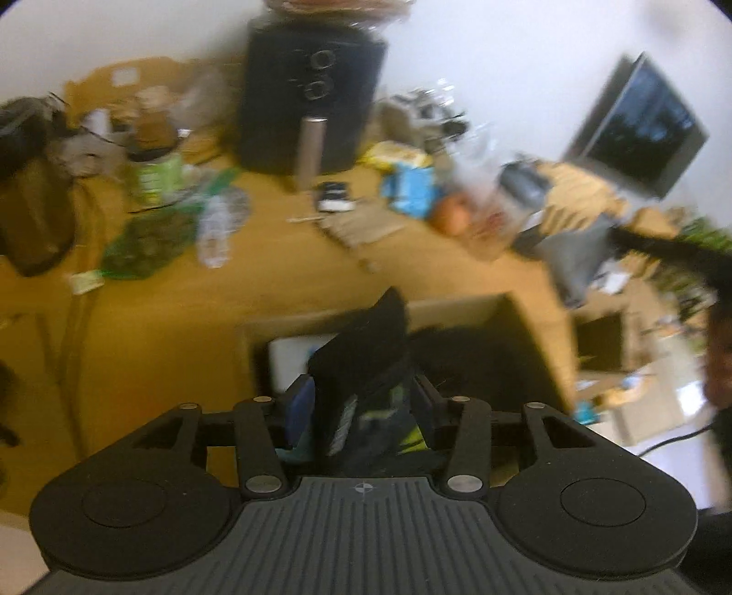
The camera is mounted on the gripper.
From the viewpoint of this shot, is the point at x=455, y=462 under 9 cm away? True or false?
True.

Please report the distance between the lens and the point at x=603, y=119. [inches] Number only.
33.8

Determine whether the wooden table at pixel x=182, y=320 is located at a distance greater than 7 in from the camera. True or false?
True.

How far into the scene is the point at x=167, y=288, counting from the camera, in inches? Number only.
15.4

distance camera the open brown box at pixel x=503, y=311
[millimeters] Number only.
305

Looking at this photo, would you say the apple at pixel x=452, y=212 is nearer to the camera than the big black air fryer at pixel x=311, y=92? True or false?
False.

